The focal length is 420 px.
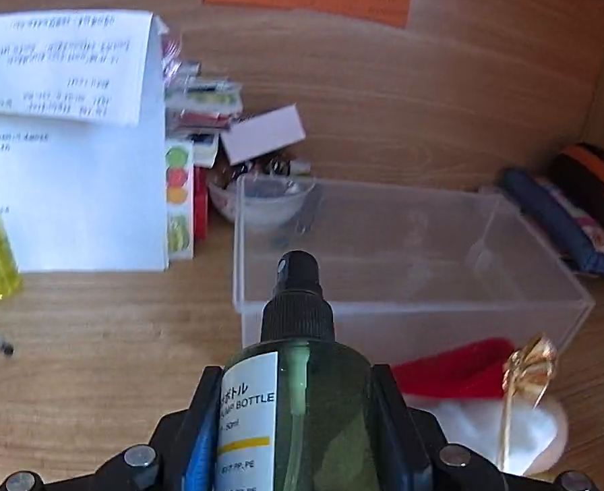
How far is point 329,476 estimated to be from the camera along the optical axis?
0.245 ft

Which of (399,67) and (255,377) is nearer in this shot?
(255,377)

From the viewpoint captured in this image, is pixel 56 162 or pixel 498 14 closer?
pixel 56 162

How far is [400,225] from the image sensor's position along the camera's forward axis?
381 mm

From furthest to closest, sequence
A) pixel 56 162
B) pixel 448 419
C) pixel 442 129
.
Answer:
pixel 442 129 → pixel 56 162 → pixel 448 419

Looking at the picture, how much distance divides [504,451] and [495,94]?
1.438ft

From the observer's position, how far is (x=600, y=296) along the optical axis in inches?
15.56

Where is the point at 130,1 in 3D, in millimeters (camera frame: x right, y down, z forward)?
(-160, -233, 320)

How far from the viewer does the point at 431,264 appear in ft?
1.295

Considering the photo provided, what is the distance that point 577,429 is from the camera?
24.2cm

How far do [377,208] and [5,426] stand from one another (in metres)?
0.339

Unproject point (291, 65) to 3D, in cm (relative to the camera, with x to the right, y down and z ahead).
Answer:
(-1.0, -18.3, 39.4)

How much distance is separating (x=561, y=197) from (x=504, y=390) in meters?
0.377

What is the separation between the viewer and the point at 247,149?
35.9 cm

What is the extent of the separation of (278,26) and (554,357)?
14.35 inches

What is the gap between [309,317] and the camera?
0.113 m

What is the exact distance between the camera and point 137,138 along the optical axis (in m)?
0.278

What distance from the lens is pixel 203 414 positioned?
0.087 m

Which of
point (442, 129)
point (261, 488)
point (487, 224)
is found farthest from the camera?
point (442, 129)

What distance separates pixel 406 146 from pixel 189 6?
28.6 centimetres

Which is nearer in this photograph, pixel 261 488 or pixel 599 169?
pixel 261 488

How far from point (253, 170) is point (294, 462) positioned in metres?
0.317

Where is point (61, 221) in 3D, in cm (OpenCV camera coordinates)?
(-19.6, -2.2, 29.8)
